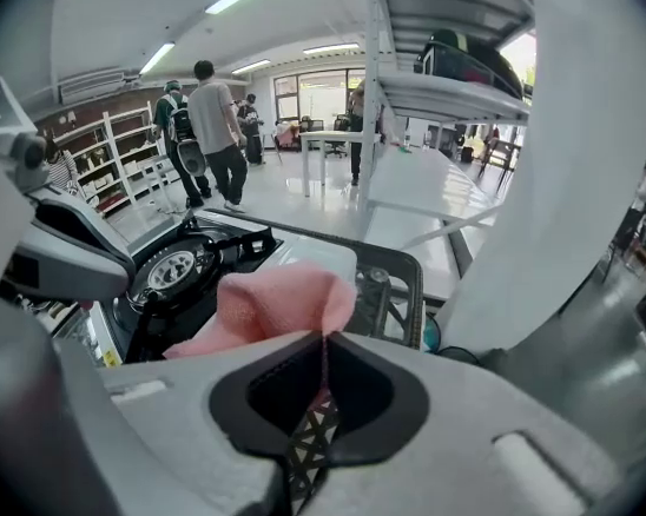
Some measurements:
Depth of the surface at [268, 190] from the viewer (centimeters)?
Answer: 237.0
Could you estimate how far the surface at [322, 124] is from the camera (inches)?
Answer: 165.2
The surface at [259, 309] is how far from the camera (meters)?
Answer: 0.126
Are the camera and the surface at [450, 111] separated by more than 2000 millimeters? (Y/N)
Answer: N
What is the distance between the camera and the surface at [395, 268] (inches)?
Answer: 12.0
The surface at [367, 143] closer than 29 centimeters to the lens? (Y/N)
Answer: N
